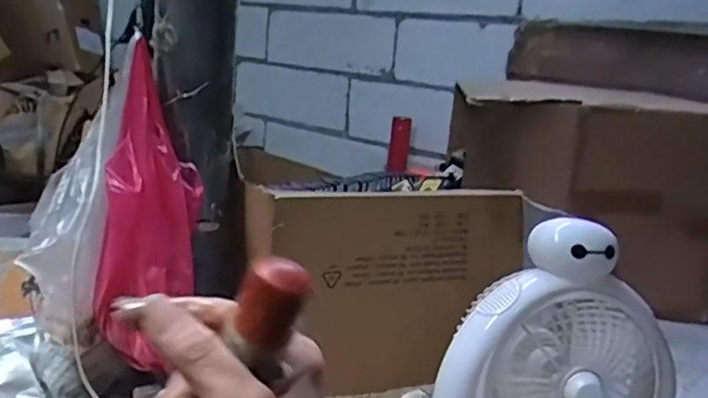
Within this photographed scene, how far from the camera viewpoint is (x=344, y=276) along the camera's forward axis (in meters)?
0.77

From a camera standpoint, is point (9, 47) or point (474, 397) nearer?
point (474, 397)

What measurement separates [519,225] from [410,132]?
3.666 feet

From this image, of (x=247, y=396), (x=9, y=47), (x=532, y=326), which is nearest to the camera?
(x=247, y=396)

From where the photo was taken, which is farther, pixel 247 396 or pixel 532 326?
pixel 532 326

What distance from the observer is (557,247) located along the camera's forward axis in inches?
24.16

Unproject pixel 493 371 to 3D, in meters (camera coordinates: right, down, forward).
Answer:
(0.141, 0.174, 0.634)

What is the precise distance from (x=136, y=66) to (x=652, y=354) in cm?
60.4

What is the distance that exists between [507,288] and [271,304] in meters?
0.42

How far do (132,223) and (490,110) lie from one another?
0.74 metres

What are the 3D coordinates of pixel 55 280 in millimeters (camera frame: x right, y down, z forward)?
(-301, 82, 634)

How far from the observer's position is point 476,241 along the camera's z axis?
2.765 feet

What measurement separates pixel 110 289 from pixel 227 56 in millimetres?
273

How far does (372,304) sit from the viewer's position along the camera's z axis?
0.92m

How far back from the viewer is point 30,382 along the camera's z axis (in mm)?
702

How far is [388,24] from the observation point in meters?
1.94

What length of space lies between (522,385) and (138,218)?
1.373 feet

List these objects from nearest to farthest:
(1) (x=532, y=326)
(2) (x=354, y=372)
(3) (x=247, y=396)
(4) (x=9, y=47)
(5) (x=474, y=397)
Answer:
(3) (x=247, y=396) → (5) (x=474, y=397) → (1) (x=532, y=326) → (2) (x=354, y=372) → (4) (x=9, y=47)

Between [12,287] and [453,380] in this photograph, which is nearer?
[453,380]

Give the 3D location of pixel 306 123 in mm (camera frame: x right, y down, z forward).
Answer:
(-174, -272, 2271)

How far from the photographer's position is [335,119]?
7.125 feet

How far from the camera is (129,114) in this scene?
0.65 metres

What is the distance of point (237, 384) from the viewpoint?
0.24 meters
